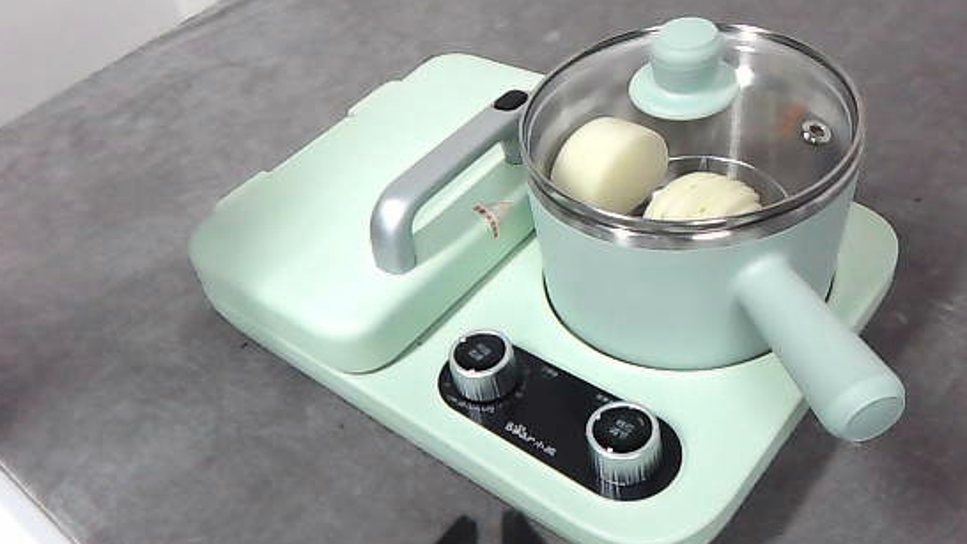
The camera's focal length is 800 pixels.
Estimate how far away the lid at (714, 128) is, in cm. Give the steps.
Real size ≈ 15.4 cm
Opposite edges: (524, 160), (861, 104)
Apparent size = √((861 − 524)² + (160 − 104)²) = 342 px
Depth = focal length × real size ÷ apparent size = 800 × 15.4 ÷ 342 = 36.0 cm
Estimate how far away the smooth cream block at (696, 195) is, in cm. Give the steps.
Real size ≈ 4.8 cm
Opposite edges: (654, 195), (757, 195)
Apparent size = 757 − 654 = 103 px
Depth = focal length × real size ÷ apparent size = 800 × 4.8 ÷ 103 = 37.3 cm
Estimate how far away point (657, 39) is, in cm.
35.2
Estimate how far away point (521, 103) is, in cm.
45.0
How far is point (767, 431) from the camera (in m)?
0.36
